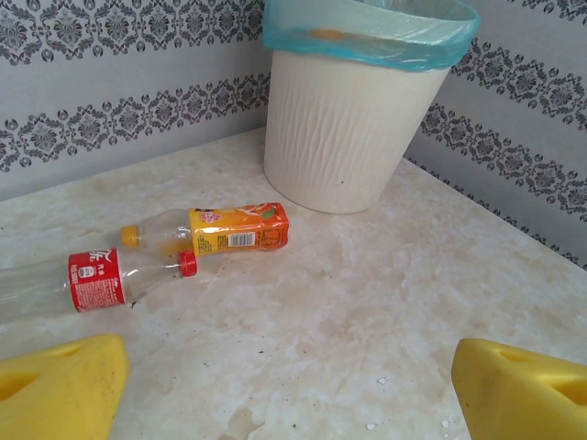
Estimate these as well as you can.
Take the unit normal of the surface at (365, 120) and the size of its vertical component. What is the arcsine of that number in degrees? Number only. 5
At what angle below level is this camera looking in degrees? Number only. 41
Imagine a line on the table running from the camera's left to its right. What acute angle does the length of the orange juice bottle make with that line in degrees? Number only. 6
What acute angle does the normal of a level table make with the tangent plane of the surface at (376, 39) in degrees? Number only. 0
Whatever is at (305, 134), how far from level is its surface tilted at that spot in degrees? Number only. 85
